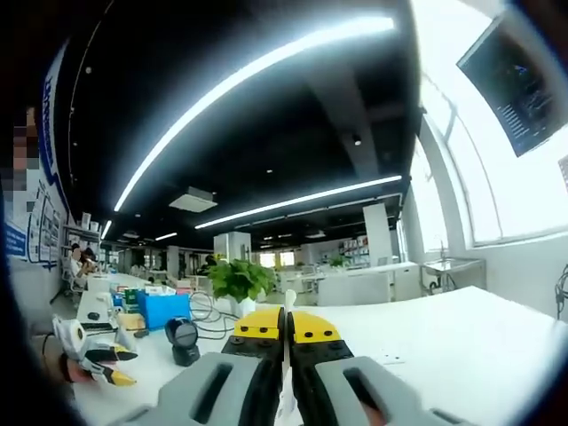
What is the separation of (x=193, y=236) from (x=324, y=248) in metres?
3.739

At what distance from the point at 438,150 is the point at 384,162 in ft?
5.255

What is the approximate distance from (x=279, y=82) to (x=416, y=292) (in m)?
3.199

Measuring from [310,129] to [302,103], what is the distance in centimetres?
47.3

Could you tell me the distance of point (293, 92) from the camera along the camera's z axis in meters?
1.829

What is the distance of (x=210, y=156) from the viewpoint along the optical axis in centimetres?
273.9

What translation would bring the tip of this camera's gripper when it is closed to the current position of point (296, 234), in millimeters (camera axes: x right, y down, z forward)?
(27, 347, 4724)

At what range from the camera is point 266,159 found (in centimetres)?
300.1

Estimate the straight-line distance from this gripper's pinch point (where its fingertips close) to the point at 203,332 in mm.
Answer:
715

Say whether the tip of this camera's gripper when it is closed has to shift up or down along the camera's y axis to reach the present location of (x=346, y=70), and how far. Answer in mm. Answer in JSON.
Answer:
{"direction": "up", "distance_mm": 1654}

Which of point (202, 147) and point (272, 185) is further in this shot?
point (272, 185)

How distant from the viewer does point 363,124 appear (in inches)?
90.87

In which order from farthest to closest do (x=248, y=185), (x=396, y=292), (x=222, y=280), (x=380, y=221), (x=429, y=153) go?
(x=380, y=221), (x=248, y=185), (x=396, y=292), (x=429, y=153), (x=222, y=280)

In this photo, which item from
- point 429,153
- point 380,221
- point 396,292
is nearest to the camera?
point 429,153

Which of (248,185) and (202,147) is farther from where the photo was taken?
(248,185)

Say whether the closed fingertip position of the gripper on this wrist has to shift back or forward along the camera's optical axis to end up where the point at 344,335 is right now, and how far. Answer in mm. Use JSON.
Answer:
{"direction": "forward", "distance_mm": 409}

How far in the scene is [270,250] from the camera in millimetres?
4824

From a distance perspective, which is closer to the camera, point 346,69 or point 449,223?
point 346,69

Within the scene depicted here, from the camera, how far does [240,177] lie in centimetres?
342.4

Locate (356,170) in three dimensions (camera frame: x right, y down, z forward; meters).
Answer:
(1.185, -0.940, 3.454)

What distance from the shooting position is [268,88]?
173.7cm

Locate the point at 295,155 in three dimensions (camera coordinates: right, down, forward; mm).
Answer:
(-5, -1037, 2964)

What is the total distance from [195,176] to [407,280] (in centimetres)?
401.6

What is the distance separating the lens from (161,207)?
157.33 inches

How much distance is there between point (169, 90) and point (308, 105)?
68.11 inches

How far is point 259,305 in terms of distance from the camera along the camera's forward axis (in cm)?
113.9

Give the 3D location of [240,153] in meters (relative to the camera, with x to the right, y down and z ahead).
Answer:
(-0.868, -1.040, 2.795)
